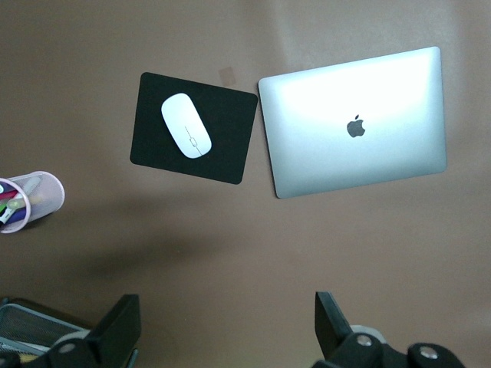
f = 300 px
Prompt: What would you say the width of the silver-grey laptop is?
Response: 209 mm or so.

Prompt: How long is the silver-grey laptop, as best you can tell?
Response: close to 300 mm

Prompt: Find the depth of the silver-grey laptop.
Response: 505 mm or so.

